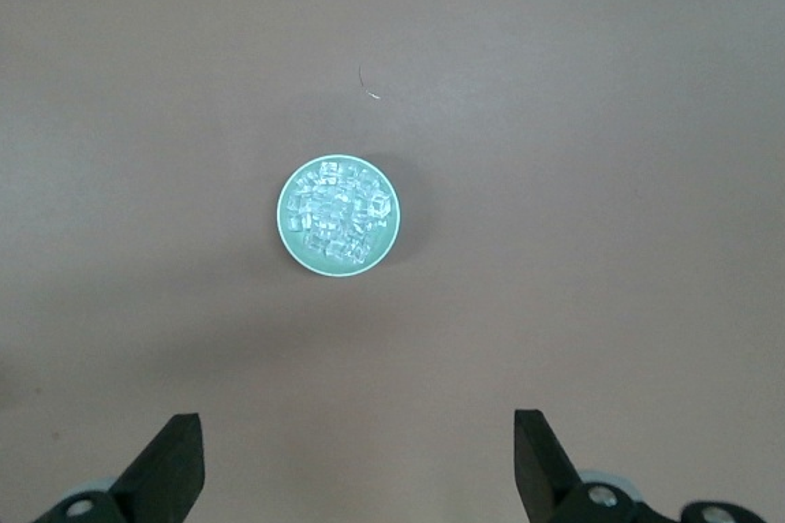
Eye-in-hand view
[request] Side offset from my fingertips to the pale green bowl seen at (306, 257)?
(A) right 8.2 cm
(B) left 8.2 cm
[reply] (B)
[request] Robot self-check: advance 20 cm in gripper direction; still short of the pale green bowl?
(A) No
(B) Yes
[reply] (B)
